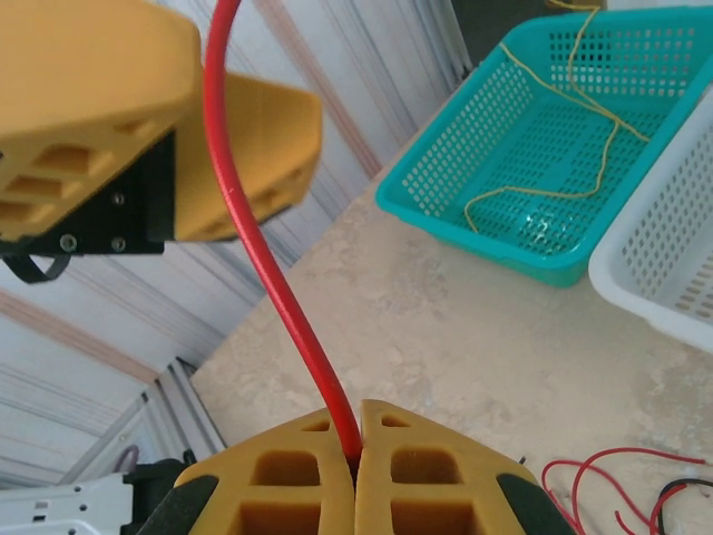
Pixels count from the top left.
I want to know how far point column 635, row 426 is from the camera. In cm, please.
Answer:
36.7 cm
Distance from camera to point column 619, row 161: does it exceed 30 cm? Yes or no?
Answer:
Yes
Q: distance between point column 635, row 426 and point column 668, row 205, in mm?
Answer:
193 mm
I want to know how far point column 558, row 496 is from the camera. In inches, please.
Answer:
14.4 in
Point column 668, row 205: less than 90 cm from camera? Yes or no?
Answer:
Yes
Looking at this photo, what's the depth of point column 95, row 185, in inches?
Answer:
3.6 in
